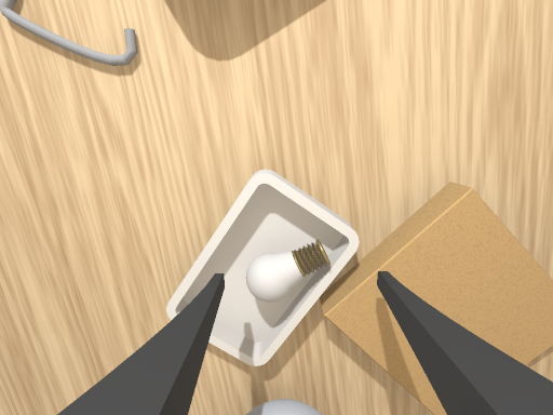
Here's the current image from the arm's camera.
Question: How far does the point at (382, 398) lie from the point of view of this shot in centimetres? Just the number.
Answer: 21.7

Question: Tell me how far into the scene the box at (454, 279) sits, measured from the camera. (in centimetres) Just the number.
Answer: 16.9

Question: Say which is nearer to the lens: the point at (97, 366) or the bulb at (283, 271).
Answer: bulb at (283, 271)

